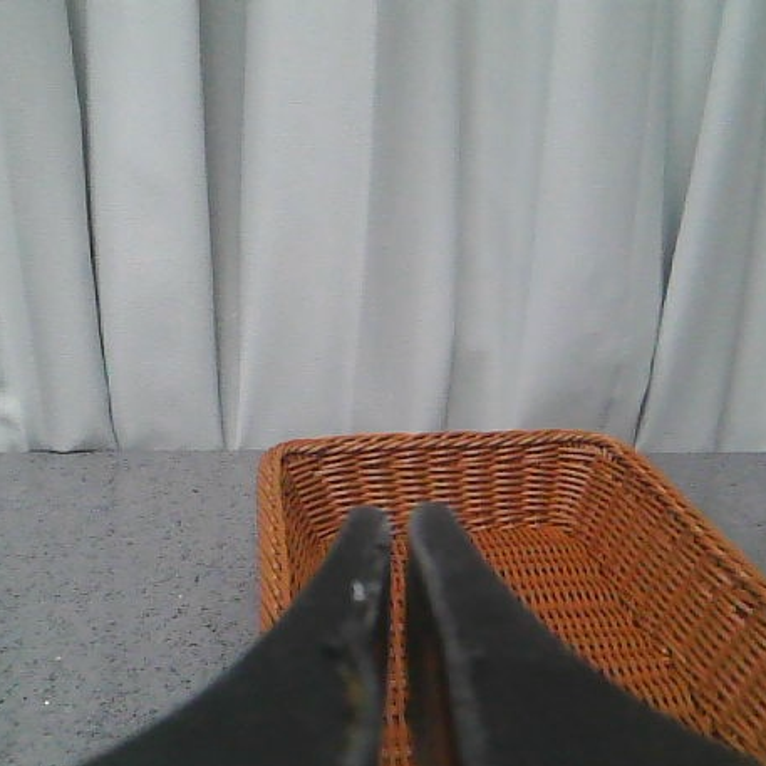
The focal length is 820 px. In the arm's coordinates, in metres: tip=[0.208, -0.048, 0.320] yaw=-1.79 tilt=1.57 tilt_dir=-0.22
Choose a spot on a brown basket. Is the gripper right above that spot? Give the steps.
Brown basket: pixel (617, 562)
Where the gripper would land: below the image
Error right in the image: about 0.154 m
Error up in the image: about 0.323 m
Image right, in the arm's axes = (cos(yaw), sin(yaw)) = (cos(-1.79), sin(-1.79)) = (-0.217, -0.976)
Image up, in the arm's axes = (-sin(yaw), cos(yaw)) = (0.976, -0.217)
Move = error right * image right + error up * image up = 0.154 * (-0.217, -0.976) + 0.323 * (0.976, -0.217) = (0.282, -0.220) m
Target = tip + move = (0.208, -0.048) + (0.282, -0.220) = (0.490, -0.268) m
Length of the move = sqrt(0.282^2 + (-0.220)^2) = 0.358 m
Lined up (within 0.02 m)? 0.358 >= 0.02, so no
